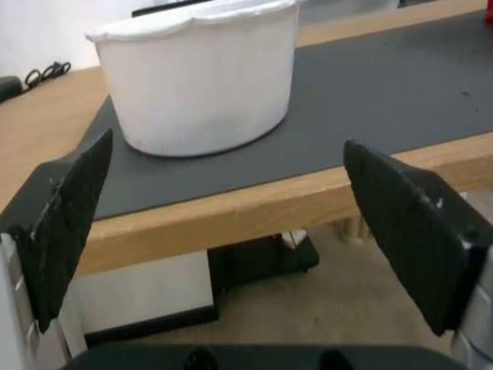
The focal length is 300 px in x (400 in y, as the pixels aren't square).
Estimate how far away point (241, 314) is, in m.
1.12
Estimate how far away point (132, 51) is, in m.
0.26
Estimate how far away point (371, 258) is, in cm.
123.4
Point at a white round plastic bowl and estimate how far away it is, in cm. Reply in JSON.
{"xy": [198, 74], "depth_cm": 26.5}
